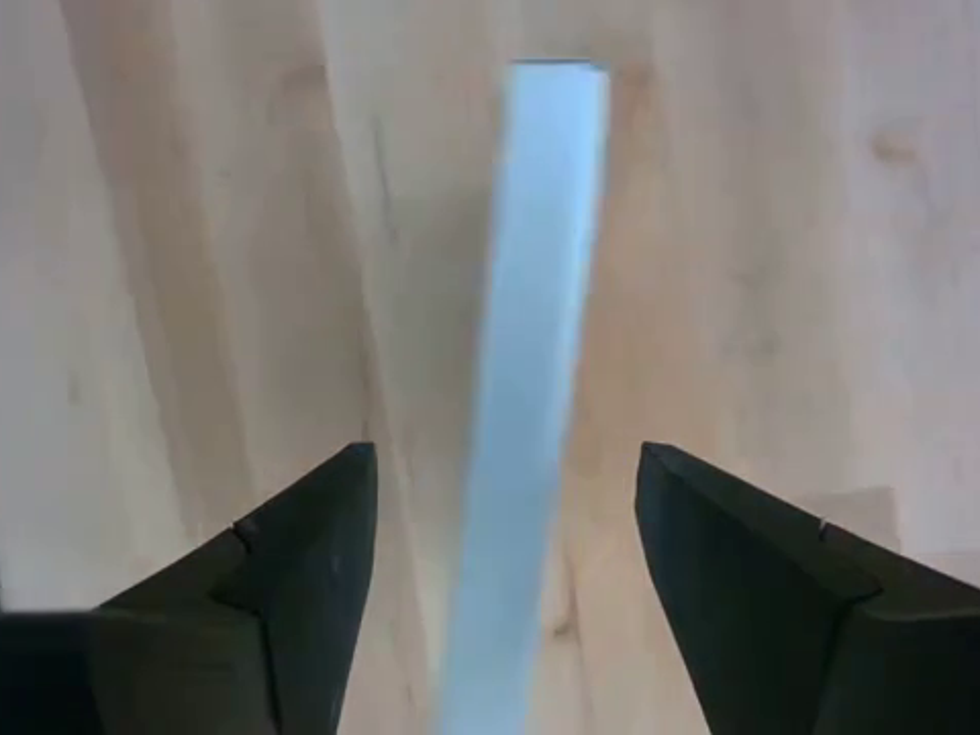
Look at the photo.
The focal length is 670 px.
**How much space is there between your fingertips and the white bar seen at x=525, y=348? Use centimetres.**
approximately 2.3 centimetres

